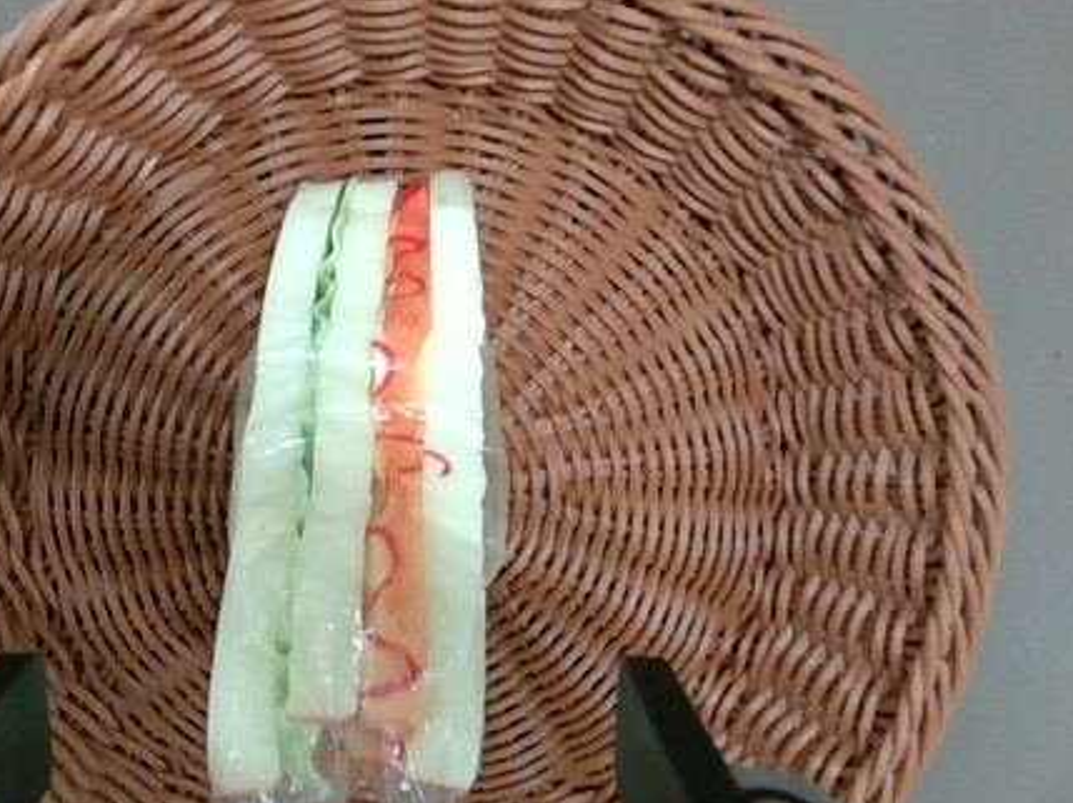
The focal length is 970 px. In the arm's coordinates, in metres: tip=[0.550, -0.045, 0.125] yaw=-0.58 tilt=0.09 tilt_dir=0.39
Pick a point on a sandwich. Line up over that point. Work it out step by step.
Sandwich: at (356, 529)
Where the gripper would land: (340, 664)
Gap right in the image ~ 0.003 m
Gap up in the image ~ 0.019 m
Image right, in the arm's axes = (cos(yaw), sin(yaw)) = (cos(-0.58), sin(-0.58)) = (0.836, -0.548)
Image up, in the arm's axes = (-sin(yaw), cos(yaw)) = (0.548, 0.836)
Move = gap right * image right + gap up * image up = 0.003 * (0.836, -0.548) + 0.019 * (0.548, 0.836) = (0.013, 0.014) m
Target = tip + move = (0.550, -0.045) + (0.013, 0.014) = (0.563, -0.031) m
Distance to move = sqrt(0.013**2 + 0.014**2) = 0.019 m
Already lined up (within 0.02 m)? 0.019 < 0.02, so yes
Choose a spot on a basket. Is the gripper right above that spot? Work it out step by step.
Basket: at (731, 378)
Where the gripper would land: (340, 664)
Gap right in the image ~ 0.110 m
Gap up in the image ~ 0.036 m
Image right, in the arm's axes = (cos(yaw), sin(yaw)) = (cos(-0.58), sin(-0.58)) = (0.836, -0.548)
Image up, in the arm's axes = (-sin(yaw), cos(yaw)) = (0.548, 0.836)
Move = gap right * image right + gap up * image up = 0.110 * (0.836, -0.548) + 0.036 * (0.548, 0.836) = (0.112, -0.030) m
Target = tip + move = (0.550, -0.045) + (0.112, -0.030) = (0.662, -0.075) m
Distance to move = sqrt(0.112**2 + (-0.030)**2) = 0.116 m
Lined up (within 0.02 m)? 0.116 >= 0.02, so no
